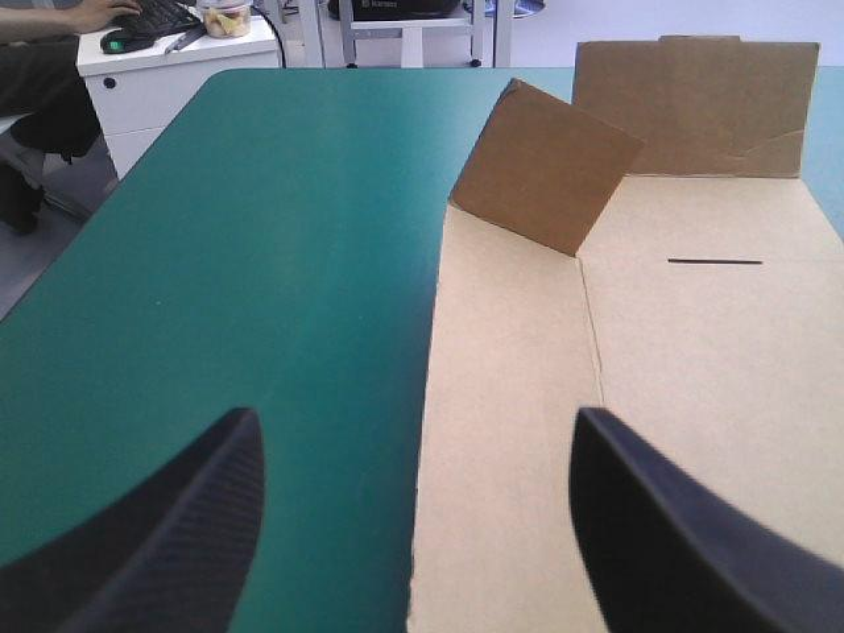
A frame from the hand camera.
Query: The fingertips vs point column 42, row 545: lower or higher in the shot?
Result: Higher
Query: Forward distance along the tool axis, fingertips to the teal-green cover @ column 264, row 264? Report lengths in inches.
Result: Approximately 13.8 inches
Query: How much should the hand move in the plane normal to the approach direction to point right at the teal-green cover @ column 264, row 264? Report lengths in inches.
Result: Left: 4.3 inches; down: 3.3 inches
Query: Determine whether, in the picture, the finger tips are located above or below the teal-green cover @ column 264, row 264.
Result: Below
